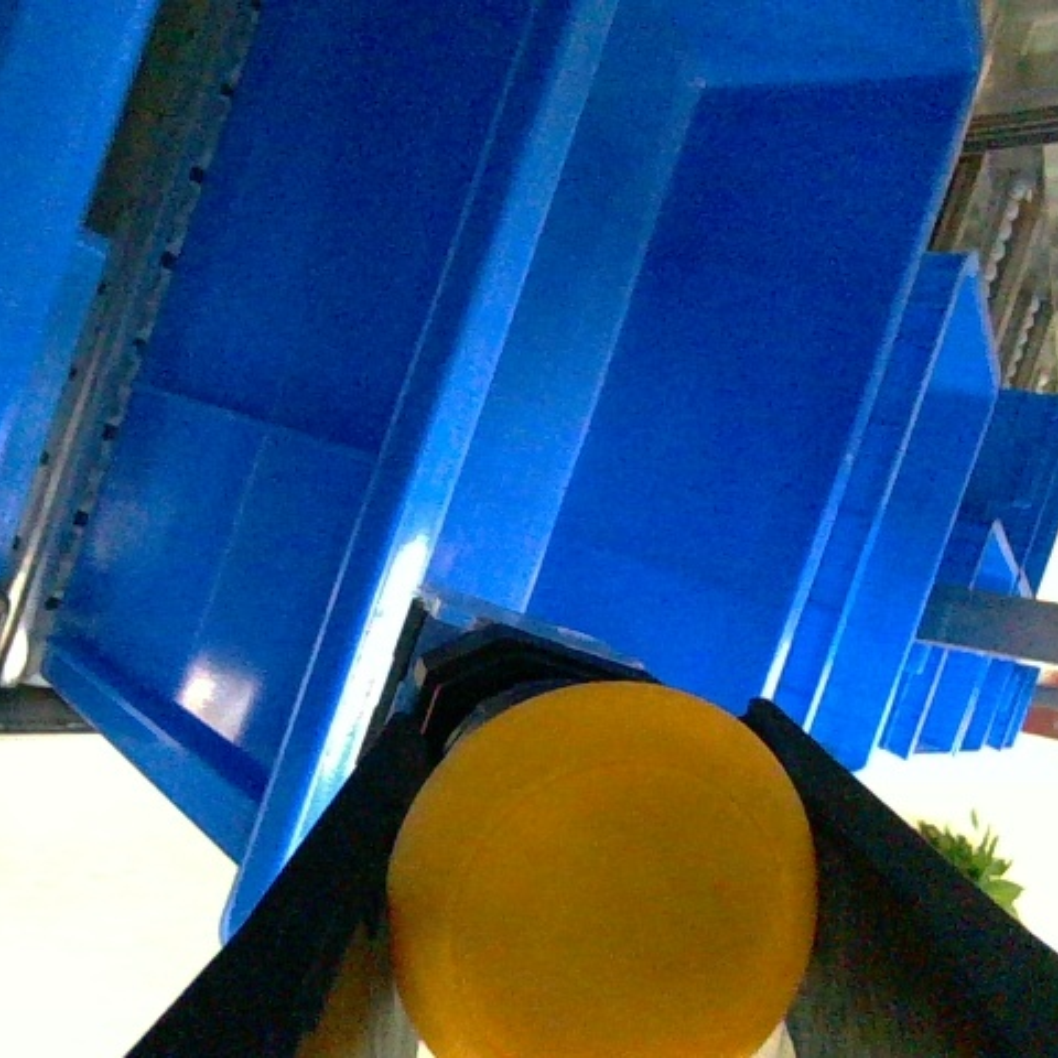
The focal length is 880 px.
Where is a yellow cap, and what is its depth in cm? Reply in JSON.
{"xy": [605, 876], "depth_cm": 7.3}
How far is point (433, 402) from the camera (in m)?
0.211
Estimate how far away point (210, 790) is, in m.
0.248
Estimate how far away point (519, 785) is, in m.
0.073
